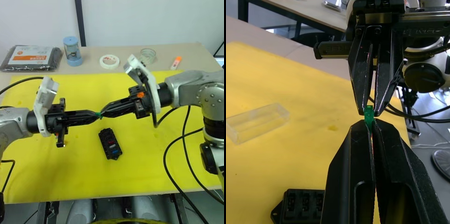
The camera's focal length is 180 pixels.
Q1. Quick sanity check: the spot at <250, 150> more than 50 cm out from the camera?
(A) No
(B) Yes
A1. A

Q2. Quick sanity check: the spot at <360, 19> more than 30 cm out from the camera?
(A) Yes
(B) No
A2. B

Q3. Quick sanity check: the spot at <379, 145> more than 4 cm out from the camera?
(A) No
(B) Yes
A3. B

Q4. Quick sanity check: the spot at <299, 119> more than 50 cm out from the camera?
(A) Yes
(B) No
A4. B

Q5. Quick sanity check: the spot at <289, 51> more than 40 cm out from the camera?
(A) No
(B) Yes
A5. B

